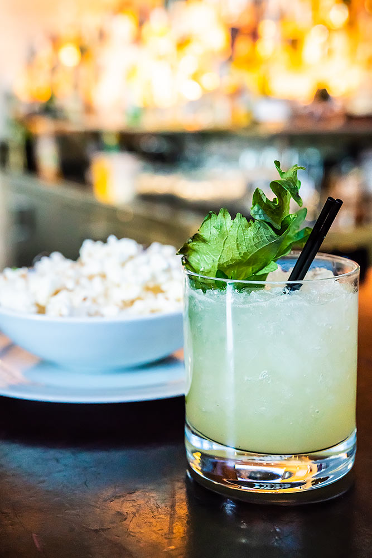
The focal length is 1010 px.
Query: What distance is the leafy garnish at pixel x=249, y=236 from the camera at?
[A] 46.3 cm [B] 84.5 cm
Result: A
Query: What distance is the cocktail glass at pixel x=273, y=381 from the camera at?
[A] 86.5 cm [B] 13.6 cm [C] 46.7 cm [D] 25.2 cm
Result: C
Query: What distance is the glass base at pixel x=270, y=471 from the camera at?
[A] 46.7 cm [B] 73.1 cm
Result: A
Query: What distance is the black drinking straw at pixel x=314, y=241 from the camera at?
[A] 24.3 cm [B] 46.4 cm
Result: B
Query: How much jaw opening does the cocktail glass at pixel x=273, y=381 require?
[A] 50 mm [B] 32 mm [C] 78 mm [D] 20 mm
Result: C
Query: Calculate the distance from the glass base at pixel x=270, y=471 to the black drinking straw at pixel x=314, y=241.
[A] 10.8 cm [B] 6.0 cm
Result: A
